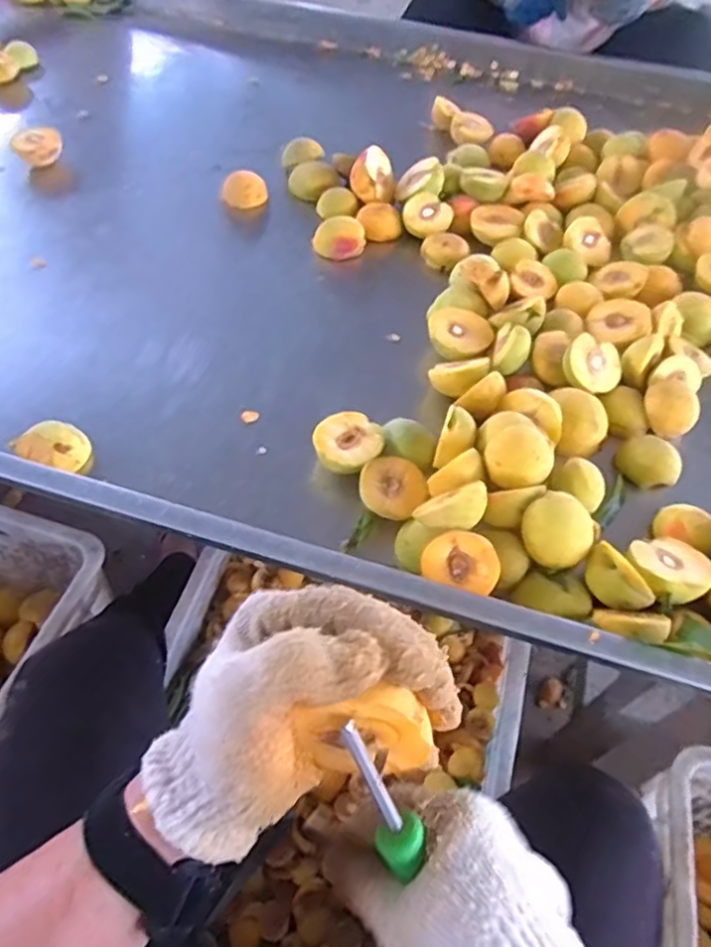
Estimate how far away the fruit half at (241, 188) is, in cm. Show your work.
Endpoints: (220, 190), (268, 190)
Real size ≈ 6.6 cm
Size in pixels = 268 − 220 = 48 px
Focal length ≈ 640 px
Distance = focal length × real size ÷ size in pixels = 640 × 6.6 ÷ 48 = 88.0 cm
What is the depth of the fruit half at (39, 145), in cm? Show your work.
Endpoints: (10, 145), (63, 145)
Real size ≈ 7.4 cm
Size in pixels = 63 − 10 = 53 px
Distance = focal length × real size ÷ size in pixels = 640 × 7.4 ÷ 53 = 89.4 cm
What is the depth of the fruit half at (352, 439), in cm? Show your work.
Endpoints: (311, 442), (384, 442)
Real size ≈ 6.9 cm
Size in pixels = 384 − 311 = 73 px
Distance = focal length × real size ÷ size in pixels = 640 × 6.9 ÷ 73 = 60.5 cm
